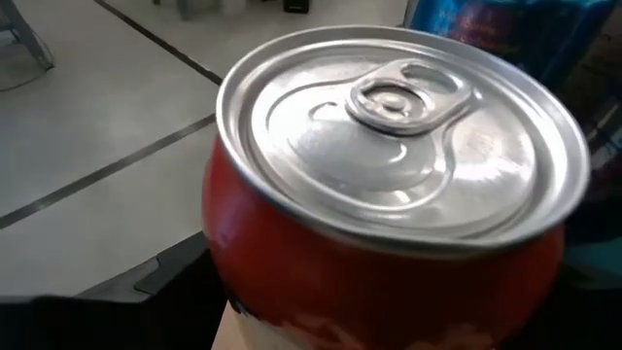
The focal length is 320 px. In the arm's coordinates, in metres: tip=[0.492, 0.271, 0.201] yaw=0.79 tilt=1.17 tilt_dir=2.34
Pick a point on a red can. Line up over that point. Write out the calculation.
Red can: pixel (389, 194)
Going straight down, the gripper lands at: (342, 232)
Offset right in the picture ≈ 0.006 m
Offset up in the picture ≈ -0.018 m (measured parallel to the ground, though from here the point appears above the landing spot)
Picture right, in the arm's axes = (cos(yaw), sin(yaw)) = (cos(0.79), sin(0.79)) = (0.704, 0.710)
Picture up, in the arm's axes = (-sin(yaw), cos(yaw)) = (-0.710, 0.704)
Move = offset right · picture right + offset up · picture up = 0.006 · (0.704, 0.710) + (-0.018) · (-0.710, 0.704) = (0.017, -0.008) m
Goal = tip + move = (0.492, 0.271) + (0.017, -0.008) = (0.509, 0.263) m
Distance to move = √(0.017² + (-0.008)²) = 0.019 m
Lined up already (within 0.02 m)? 0.019 < 0.02, so yes
